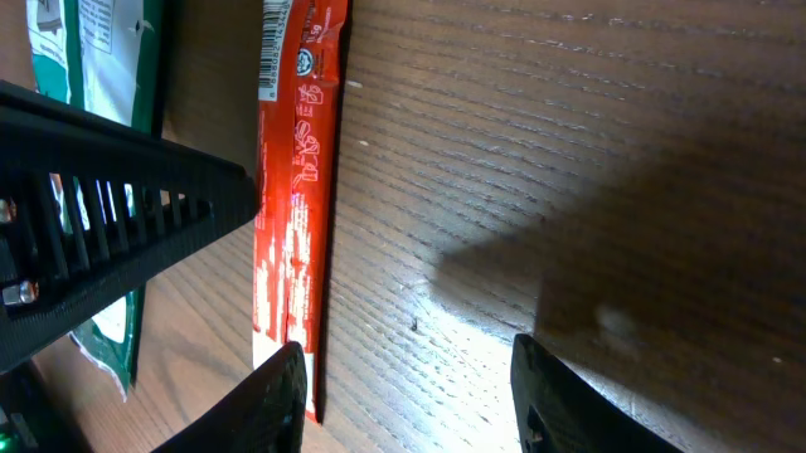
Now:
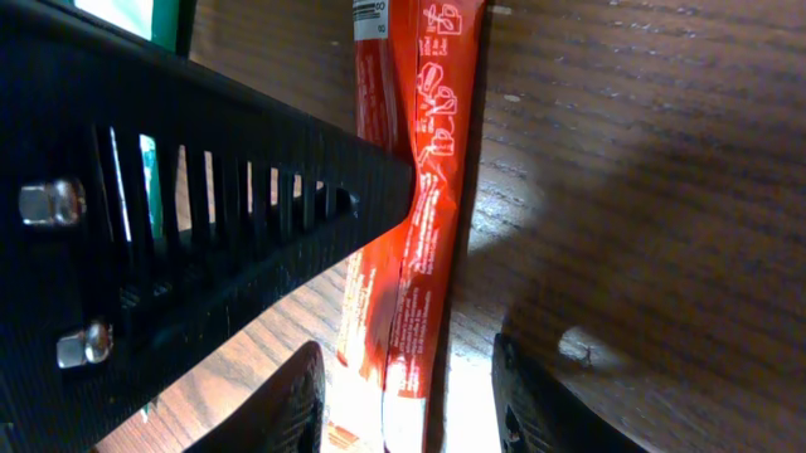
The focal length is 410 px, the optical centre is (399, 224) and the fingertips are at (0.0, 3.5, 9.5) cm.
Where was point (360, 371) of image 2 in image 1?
[268, 334]
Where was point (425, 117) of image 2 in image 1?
[298, 155]
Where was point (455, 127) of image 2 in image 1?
[319, 162]
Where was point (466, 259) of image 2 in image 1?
[337, 252]
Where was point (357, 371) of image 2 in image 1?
[265, 334]
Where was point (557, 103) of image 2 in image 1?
[388, 147]
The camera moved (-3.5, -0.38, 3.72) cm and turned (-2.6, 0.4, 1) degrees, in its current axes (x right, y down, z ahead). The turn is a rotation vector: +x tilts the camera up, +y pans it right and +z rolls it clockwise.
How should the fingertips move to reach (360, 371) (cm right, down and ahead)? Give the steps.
Match in image 1: (268, 334)
Lens distortion: small
With the camera's turn undone = (268, 334) rotated by (2.6, -0.4, -1) degrees = (268, 317)
Parallax in x = 268 - 360 = -92 px
Pixels from centre = 268 - 399 = -131 px
Depth = (focal length * move right - pixels from centre * move ahead) / parallax = (410 * (-3.5) - (-131) * 3.72) / (-92) = (-1435 - (-487.32)) / (-92) = -947.68 / (-92) = 10.3 cm
Right of the camera = (x - centre x) * depth / focal length = (360 - 399) * 10.3 / 410 = -1.0 cm
Down from the camera = (y - centre y) * depth / focal length = (371 - 224) * 10.3 / 410 = 3.7 cm
Offset = (right, down, depth) - fingertips = (-1.0, 3.7, 10.3) - (0.0, 3.5, 9.5) = (-1.0, 0.2, 0.8) cm
Is that point where the fingertips would close? maybe
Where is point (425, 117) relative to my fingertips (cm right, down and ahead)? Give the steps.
Match in image 1: (298, 155)
Lens distortion: small
With the camera's turn undone = (298, 155) rotated by (2.6, -0.4, -1) degrees = (293, 137)
Parallax in x = 293 - 425 = -132 px
Pixels from centre = 293 - 399 = -106 px
Depth = (focal length * move right - pixels from centre * move ahead) / parallax = (410 * (-3.5) - (-106) * 3.72) / (-132) = (-1435 - (-394.32)) / (-132) = -1040.68 / (-132) = 7.9 cm
Right of the camera = (x - centre x) * depth / focal length = (425 - 399) * 7.9 / 410 = 0.5 cm
Down from the camera = (y - centre y) * depth / focal length = (117 - 224) * 7.9 / 410 = -2.1 cm
Offset = (right, down, depth) - fingertips = (0.5, -2.1, 7.9) - (0.0, 3.5, 9.5) = (0.5, -5.6, -1.6) cm
Is that point where the fingertips would close? no
